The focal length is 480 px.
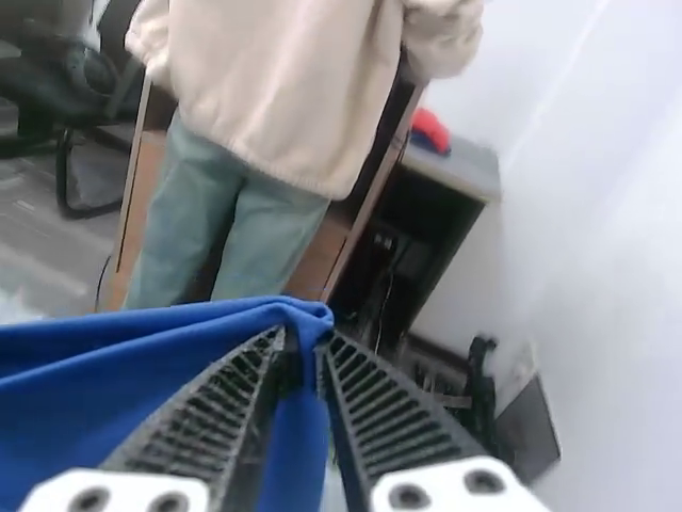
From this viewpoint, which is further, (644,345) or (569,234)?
(569,234)

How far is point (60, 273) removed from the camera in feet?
4.521

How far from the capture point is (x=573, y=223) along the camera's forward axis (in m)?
1.328

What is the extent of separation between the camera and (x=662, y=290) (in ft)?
3.205

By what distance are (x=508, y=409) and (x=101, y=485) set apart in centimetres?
141.1

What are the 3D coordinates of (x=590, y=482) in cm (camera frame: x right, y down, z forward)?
(48.5, 43.9, 91.9)

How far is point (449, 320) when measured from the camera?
5.137ft

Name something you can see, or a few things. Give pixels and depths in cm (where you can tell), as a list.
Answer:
- wooden cabinet (338, 245)
- white wall (597, 267): 122.1 cm
- dark office chair (76, 85)

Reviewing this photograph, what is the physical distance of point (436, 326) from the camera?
1585 millimetres

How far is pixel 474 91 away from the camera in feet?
4.488

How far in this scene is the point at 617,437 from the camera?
90.8 cm

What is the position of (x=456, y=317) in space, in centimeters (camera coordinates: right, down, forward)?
(39.0, 21.5, 155.6)

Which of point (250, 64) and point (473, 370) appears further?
point (473, 370)

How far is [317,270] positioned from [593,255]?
2.414 feet

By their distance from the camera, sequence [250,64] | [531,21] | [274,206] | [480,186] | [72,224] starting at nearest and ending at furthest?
[250,64] < [274,206] < [480,186] < [531,21] < [72,224]

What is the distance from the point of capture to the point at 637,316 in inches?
39.81

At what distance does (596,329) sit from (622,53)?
2.261 feet

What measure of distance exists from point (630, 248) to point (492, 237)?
38.8cm
